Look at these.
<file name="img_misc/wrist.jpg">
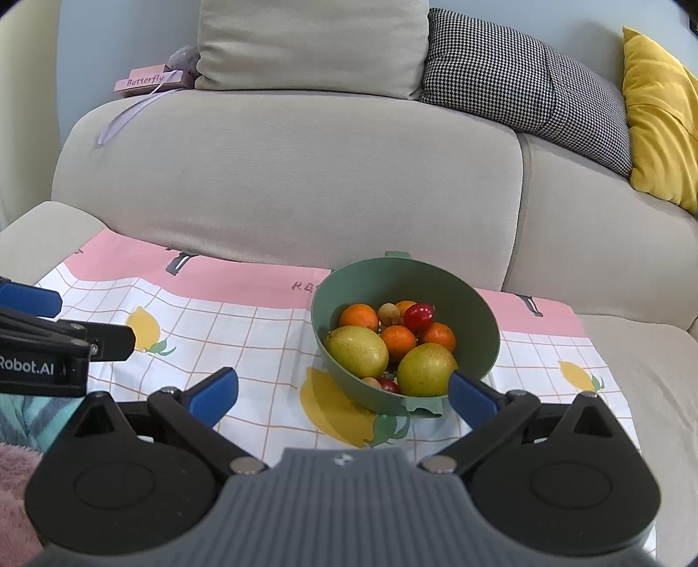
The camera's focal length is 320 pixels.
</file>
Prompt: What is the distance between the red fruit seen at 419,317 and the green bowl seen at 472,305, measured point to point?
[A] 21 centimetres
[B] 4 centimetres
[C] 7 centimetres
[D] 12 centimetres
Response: C

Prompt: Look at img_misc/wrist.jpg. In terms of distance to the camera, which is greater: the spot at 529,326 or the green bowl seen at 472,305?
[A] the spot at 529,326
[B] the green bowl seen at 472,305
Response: A

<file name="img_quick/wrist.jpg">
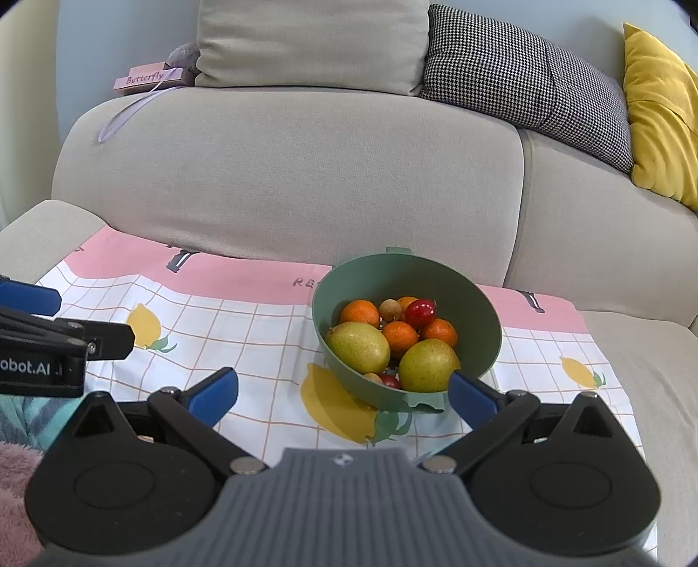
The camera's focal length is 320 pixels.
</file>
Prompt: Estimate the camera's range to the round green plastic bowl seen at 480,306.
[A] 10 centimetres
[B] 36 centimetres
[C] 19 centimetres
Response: B

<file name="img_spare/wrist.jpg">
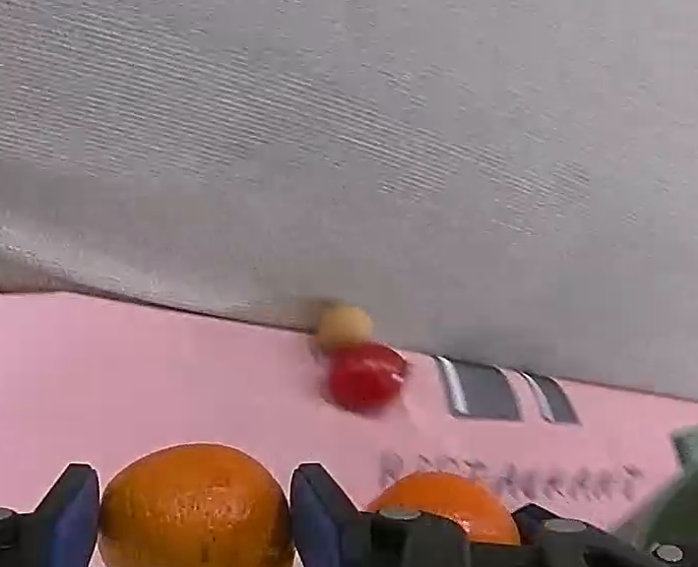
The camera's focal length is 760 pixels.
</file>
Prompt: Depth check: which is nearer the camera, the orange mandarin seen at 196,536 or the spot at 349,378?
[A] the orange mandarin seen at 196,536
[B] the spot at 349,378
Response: A

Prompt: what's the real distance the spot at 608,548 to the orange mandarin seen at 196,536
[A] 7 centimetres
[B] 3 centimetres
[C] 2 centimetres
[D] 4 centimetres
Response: A

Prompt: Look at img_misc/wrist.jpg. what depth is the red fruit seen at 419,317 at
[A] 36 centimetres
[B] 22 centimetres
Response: A

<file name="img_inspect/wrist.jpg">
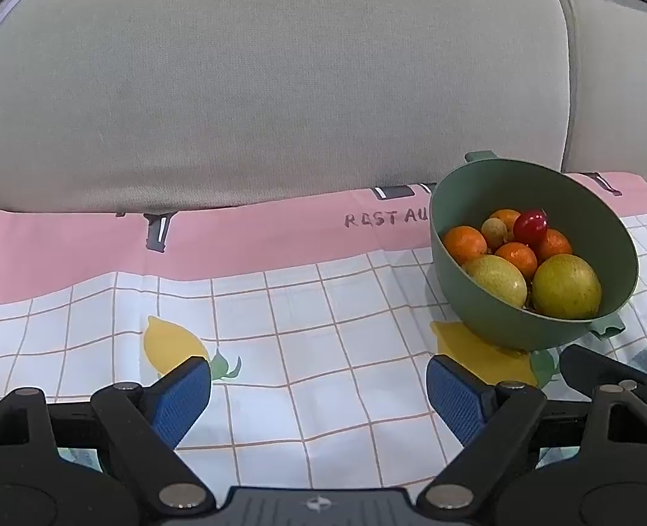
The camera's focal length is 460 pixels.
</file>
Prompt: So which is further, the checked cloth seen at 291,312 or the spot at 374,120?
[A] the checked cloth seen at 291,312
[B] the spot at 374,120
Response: B

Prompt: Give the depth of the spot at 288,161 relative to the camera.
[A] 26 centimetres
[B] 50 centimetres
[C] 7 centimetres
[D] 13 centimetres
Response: B

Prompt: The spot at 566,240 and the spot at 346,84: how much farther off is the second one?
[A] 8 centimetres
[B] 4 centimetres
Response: A

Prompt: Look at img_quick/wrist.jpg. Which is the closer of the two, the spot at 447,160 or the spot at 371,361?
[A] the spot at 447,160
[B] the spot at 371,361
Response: B

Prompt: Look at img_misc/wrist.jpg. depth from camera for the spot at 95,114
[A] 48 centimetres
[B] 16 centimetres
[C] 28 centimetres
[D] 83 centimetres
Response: A

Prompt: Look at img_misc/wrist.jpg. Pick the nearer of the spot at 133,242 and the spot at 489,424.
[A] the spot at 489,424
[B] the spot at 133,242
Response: A

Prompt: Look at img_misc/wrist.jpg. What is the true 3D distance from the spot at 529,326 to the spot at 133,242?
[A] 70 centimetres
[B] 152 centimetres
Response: A

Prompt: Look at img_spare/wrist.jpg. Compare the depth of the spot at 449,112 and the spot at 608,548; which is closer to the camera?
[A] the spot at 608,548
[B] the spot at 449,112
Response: A

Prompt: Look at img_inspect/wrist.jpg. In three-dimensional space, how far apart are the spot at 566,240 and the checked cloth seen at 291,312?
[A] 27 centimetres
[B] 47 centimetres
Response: A

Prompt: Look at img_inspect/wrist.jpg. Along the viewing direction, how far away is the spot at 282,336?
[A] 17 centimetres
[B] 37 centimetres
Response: B

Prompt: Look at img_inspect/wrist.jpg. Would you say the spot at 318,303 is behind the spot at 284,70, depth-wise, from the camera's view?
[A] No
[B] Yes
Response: A

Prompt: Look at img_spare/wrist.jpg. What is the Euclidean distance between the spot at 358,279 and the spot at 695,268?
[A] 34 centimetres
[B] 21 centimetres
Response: B

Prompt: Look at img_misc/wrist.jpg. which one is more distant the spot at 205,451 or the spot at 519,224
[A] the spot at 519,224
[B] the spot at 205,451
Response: A

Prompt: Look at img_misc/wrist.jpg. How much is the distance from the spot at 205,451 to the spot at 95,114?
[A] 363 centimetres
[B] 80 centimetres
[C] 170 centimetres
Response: B

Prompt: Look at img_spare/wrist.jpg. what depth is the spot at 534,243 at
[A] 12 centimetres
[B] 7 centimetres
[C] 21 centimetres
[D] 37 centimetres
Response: D

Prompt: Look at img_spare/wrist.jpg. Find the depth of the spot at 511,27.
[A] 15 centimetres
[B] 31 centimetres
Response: B

